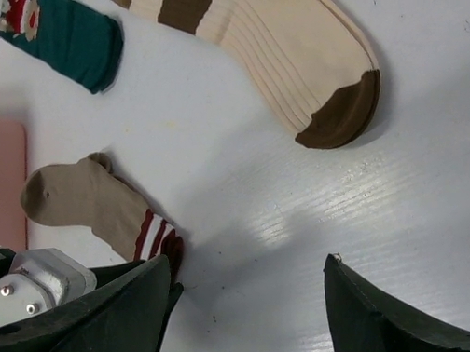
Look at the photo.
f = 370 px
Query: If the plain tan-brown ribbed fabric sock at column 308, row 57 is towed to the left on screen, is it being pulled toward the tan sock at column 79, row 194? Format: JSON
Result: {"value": "yes"}
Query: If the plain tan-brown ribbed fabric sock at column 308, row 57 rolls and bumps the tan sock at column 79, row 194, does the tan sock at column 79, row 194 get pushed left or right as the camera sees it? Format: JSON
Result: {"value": "left"}
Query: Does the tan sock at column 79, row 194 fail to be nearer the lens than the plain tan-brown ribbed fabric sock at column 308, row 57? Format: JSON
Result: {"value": "yes"}
